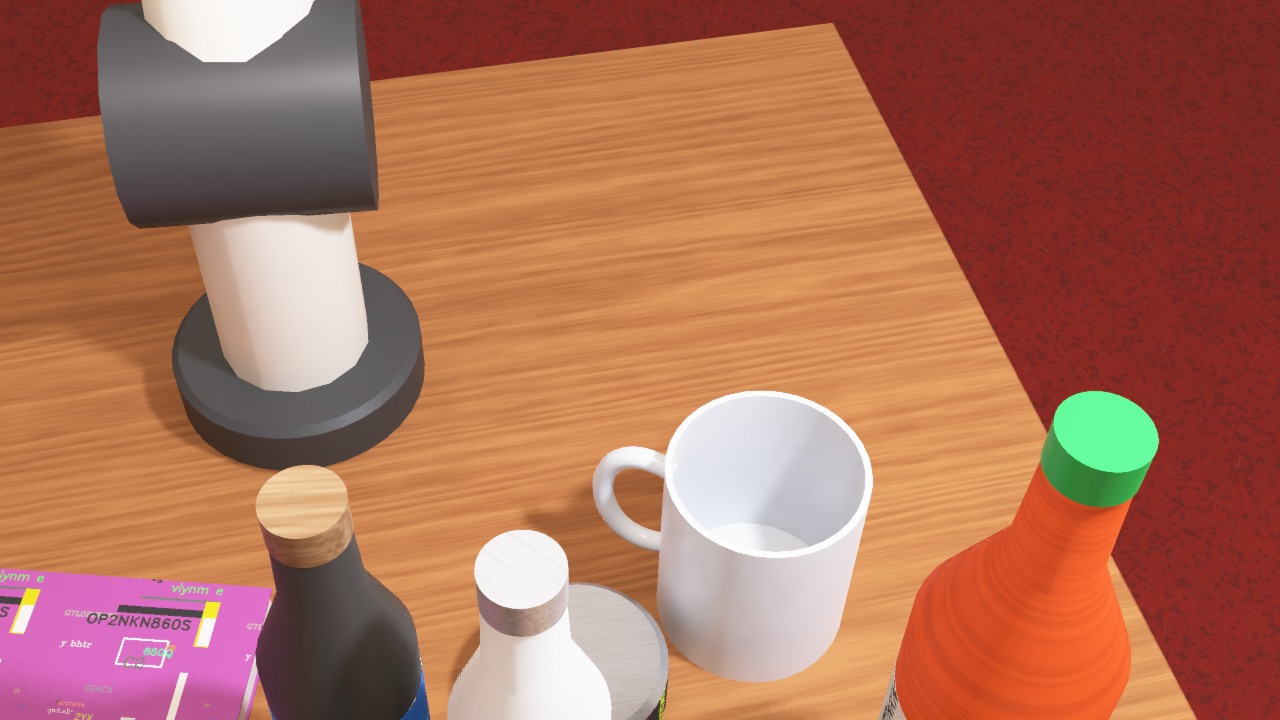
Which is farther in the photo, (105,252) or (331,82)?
(105,252)

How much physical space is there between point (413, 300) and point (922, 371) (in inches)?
11.54

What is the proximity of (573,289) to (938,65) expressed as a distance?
1.35 m

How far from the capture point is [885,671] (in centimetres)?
72.8

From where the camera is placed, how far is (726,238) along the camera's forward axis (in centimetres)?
91.9

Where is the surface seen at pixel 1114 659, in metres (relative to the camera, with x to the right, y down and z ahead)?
(0.157, 0.099, 0.504)

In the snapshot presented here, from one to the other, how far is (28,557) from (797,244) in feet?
1.51

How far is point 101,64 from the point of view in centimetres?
64.1

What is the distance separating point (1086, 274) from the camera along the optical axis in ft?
6.07

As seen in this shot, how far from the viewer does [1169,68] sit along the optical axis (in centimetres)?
211.9

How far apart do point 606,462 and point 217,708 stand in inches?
8.17

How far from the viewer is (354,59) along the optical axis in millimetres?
652

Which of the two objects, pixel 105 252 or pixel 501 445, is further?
pixel 105 252

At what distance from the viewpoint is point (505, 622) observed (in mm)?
485

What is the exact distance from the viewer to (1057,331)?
1786mm

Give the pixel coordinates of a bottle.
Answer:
[330, 612]

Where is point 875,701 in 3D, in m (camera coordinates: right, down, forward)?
(0.111, 0.161, 0.717)
